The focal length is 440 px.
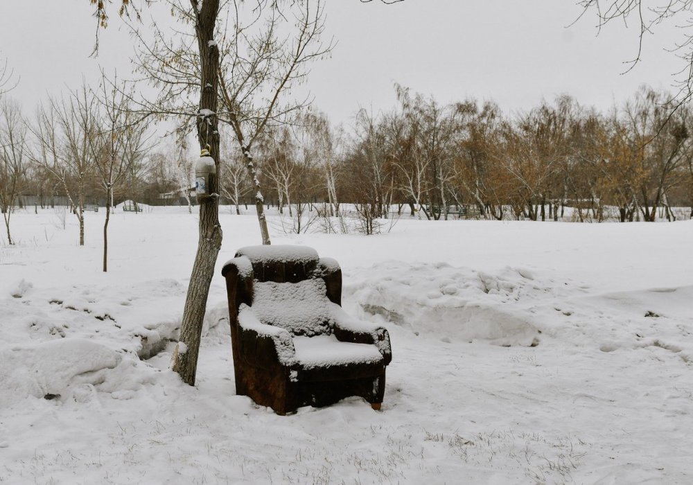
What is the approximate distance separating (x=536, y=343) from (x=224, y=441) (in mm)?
4083

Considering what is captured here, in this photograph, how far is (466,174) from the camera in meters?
27.7

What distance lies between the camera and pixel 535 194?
23922mm

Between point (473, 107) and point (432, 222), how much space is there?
56.2ft

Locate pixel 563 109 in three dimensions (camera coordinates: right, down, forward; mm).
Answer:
(15679, -9628, 32062)

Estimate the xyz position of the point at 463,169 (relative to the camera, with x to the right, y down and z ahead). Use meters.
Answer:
(7.28, -4.53, 27.55)

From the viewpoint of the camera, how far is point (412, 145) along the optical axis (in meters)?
27.8

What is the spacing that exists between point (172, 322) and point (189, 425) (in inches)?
83.4

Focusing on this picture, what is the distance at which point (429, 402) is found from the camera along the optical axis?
387 centimetres

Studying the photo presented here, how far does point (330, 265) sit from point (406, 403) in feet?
5.16

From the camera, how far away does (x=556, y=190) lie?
2984cm

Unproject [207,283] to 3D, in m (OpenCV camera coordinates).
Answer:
(-1.33, 0.39, 4.25)

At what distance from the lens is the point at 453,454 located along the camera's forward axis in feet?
9.48

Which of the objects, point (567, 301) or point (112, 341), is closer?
point (112, 341)

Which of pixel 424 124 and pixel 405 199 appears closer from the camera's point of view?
pixel 424 124

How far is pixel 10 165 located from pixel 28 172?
41.4 m

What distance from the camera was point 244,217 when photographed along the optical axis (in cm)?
2378

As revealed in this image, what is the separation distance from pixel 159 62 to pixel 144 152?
3.68m

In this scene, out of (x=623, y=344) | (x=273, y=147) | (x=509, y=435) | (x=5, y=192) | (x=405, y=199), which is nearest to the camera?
(x=509, y=435)

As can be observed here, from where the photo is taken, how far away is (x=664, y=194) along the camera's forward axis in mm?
26609

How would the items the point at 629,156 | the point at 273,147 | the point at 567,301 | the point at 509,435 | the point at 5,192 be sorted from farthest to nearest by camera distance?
the point at 273,147 → the point at 629,156 → the point at 5,192 → the point at 567,301 → the point at 509,435

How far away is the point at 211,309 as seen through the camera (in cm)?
597
